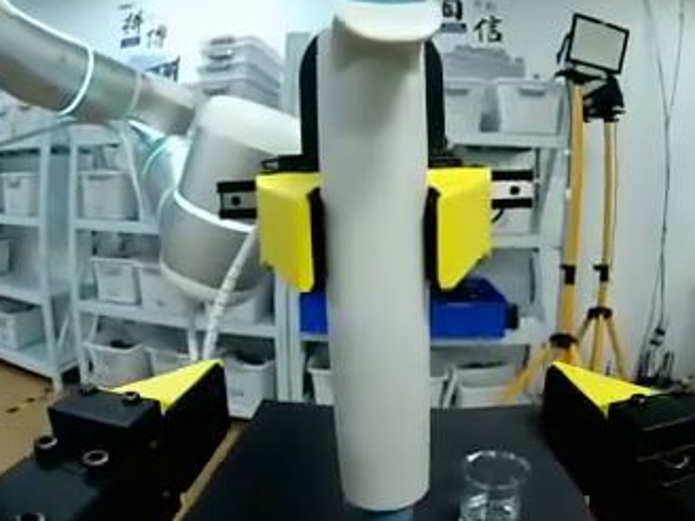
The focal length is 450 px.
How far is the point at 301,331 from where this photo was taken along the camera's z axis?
6.064ft

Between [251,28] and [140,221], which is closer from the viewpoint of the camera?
[140,221]

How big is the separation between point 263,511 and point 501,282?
2.071m

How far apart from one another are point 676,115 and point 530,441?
8.246ft

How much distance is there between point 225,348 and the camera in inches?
86.17

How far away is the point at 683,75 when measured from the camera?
1.995m

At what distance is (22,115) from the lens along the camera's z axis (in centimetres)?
195.6

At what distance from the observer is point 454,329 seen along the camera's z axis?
174.2 cm

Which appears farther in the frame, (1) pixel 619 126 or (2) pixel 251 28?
(2) pixel 251 28

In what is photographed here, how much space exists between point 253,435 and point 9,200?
2.339m

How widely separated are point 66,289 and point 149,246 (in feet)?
2.046

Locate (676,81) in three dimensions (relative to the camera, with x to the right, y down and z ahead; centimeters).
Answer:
(199.2, -104.3, 200.6)

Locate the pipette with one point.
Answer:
[376, 291]

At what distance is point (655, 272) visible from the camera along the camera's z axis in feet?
7.041

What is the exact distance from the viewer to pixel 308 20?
2232mm

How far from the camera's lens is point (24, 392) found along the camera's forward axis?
195.8 cm

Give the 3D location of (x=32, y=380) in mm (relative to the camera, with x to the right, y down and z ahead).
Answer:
(-1895, 769, 2133)

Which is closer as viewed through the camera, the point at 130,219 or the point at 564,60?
the point at 564,60
